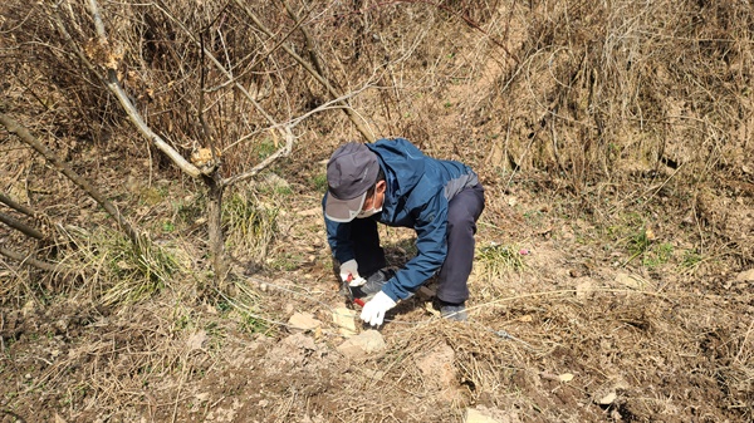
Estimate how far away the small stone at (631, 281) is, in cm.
327.1
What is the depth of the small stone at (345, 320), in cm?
284.6
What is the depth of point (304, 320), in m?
2.797
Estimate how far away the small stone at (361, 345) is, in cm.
263.1
